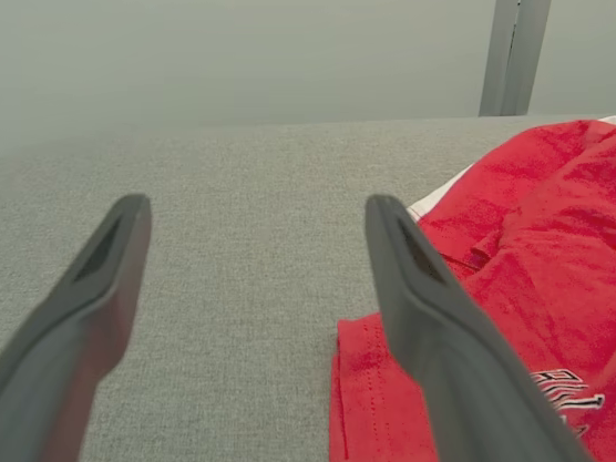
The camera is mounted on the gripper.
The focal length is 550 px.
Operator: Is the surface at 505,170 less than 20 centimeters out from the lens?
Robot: no
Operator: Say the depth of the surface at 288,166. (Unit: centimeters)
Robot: 42.0 centimeters, roughly.
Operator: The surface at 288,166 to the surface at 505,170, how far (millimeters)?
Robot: roughly 153 millimeters
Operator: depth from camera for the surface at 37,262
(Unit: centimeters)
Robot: It's roughly 32.5 centimeters from the lens.
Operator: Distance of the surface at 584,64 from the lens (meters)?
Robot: Estimated at 0.804 meters.
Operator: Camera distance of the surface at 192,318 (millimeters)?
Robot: Close to 285 millimeters.
